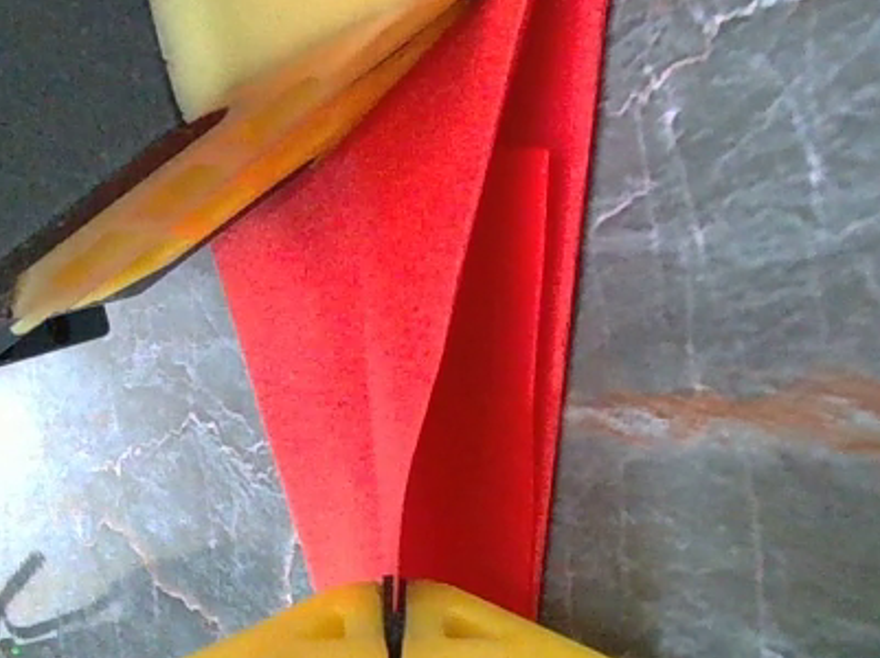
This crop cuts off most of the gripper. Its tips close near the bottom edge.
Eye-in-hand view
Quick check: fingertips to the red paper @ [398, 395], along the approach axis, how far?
~0.7 inches
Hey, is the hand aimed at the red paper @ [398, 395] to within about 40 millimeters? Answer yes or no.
yes
